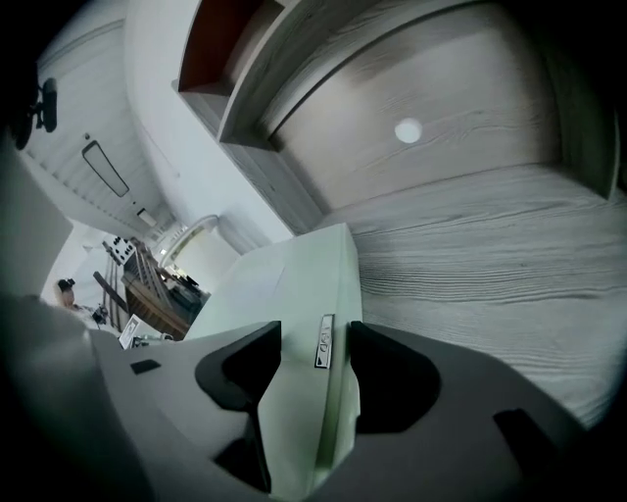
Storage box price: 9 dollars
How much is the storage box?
9 dollars
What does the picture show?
A gripper's two dark fingers are on either side of a pale green, folder-like object beside a wood-grain shelf, with a cluttered room in the background.
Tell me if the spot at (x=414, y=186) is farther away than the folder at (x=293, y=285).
Yes.
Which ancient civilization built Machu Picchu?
The Inca civilization built Machu Picchu.
